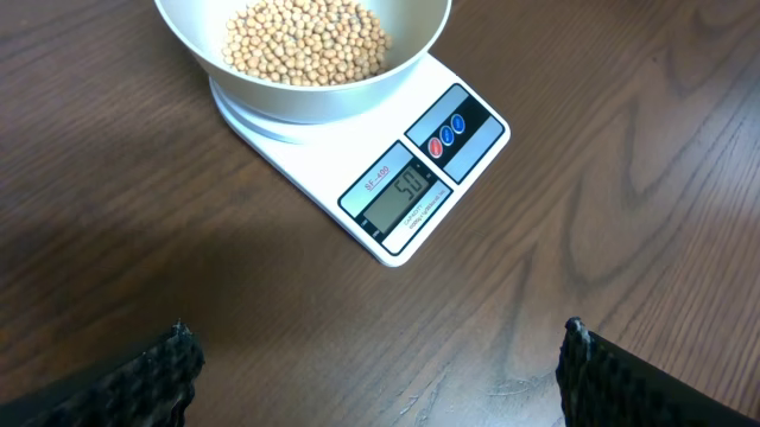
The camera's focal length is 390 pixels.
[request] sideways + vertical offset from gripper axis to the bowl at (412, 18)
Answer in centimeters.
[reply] Right 2.0 cm, up 7.6 cm
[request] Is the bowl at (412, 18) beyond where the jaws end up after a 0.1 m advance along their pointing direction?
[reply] Yes
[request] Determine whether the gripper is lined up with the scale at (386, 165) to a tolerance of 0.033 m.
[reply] Yes
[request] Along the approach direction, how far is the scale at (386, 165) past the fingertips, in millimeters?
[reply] 190 mm
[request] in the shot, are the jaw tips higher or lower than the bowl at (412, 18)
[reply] Lower
